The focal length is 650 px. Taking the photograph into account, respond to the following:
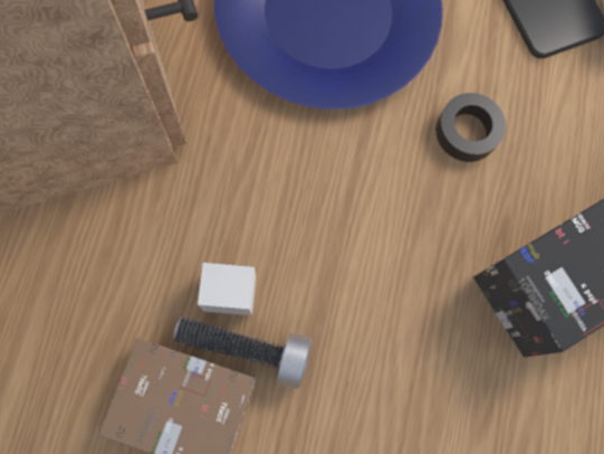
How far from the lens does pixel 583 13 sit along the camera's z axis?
567mm

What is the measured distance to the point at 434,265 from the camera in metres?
0.515

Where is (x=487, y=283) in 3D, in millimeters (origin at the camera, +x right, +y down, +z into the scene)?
(141, 43, 492)

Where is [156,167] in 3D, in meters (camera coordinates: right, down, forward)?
(-0.115, -0.047, 0.522)

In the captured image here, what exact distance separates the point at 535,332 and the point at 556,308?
0.093ft

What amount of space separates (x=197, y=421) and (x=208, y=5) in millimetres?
342

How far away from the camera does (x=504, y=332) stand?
0.505 metres

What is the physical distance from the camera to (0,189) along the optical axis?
0.470 m

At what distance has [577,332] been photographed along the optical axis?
1.423 ft

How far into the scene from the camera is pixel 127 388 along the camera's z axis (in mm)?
457

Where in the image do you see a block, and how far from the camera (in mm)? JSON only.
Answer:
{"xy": [227, 289], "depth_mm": 464}

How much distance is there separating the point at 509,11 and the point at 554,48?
52mm

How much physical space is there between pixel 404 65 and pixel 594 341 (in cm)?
27.0

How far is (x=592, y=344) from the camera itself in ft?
1.657

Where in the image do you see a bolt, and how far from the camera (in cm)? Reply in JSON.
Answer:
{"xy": [241, 347], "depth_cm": 46.8}

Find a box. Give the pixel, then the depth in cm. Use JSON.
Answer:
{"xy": [178, 407], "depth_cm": 45.5}

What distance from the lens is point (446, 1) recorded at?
57.4 centimetres
